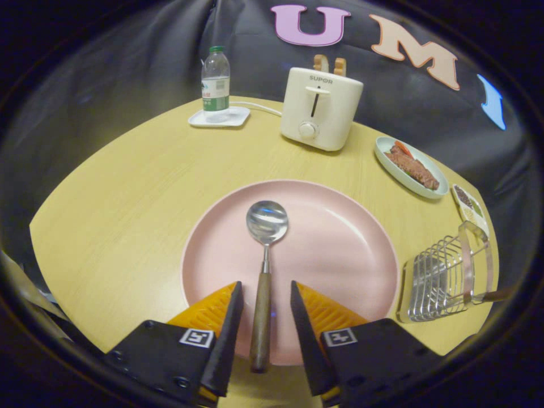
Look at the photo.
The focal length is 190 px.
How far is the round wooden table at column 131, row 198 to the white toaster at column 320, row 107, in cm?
around 33.0 centimetres

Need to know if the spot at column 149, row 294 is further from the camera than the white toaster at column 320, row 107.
nope

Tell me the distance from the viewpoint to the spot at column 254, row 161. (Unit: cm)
around 29.1 centimetres

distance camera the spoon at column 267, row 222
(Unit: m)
around 0.191 metres

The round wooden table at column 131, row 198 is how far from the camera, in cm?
around 21.5 centimetres

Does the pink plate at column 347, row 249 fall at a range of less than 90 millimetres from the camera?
nope

